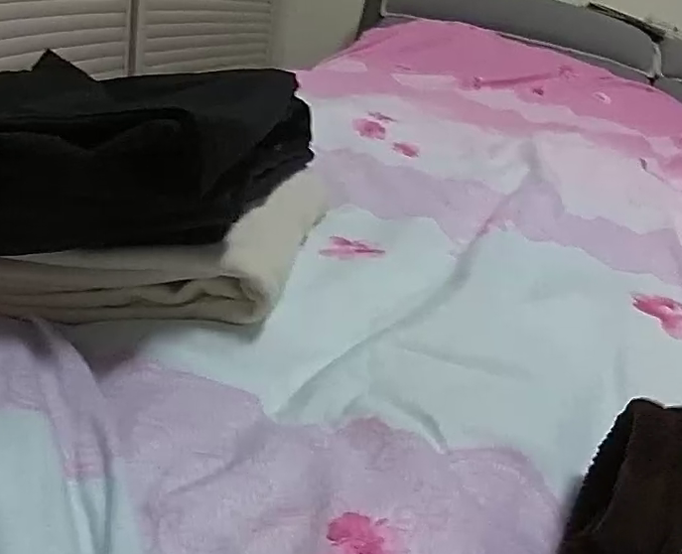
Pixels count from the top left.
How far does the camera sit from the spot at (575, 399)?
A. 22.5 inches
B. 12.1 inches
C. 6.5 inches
B
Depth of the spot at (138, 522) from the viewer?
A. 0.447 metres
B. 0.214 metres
B
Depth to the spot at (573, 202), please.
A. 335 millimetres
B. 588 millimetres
B
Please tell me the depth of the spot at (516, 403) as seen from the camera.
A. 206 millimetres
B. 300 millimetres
B
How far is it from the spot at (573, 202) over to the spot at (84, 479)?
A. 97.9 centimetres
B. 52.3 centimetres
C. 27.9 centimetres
B
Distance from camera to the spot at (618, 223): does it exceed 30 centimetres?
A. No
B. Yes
B
